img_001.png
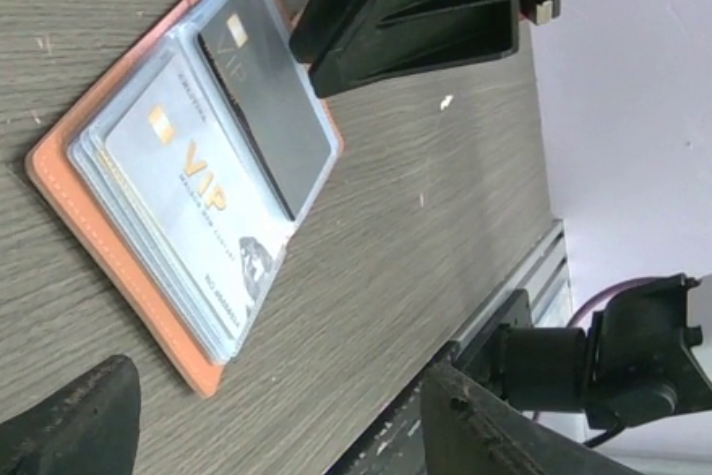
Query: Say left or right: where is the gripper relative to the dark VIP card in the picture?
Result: right
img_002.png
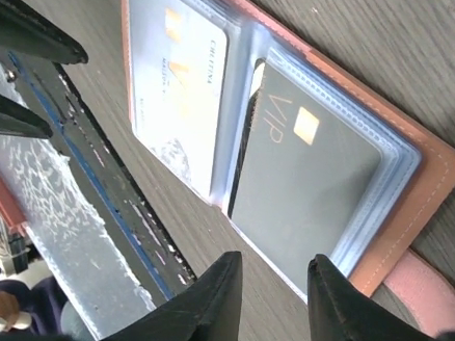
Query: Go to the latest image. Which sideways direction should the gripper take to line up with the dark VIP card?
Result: right
